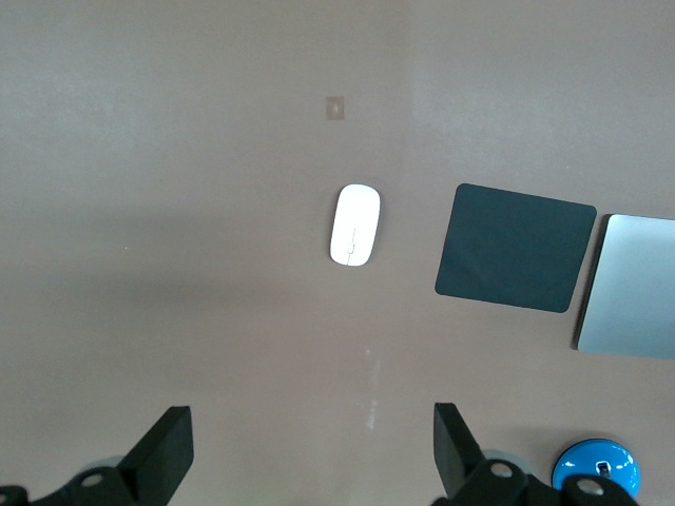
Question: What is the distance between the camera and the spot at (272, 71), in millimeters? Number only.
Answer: 525

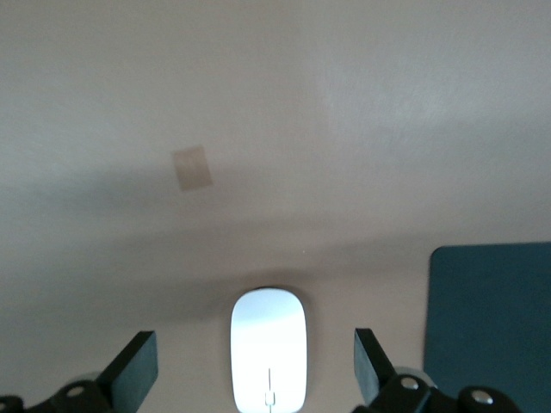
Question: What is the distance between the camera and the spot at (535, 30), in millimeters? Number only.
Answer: 242

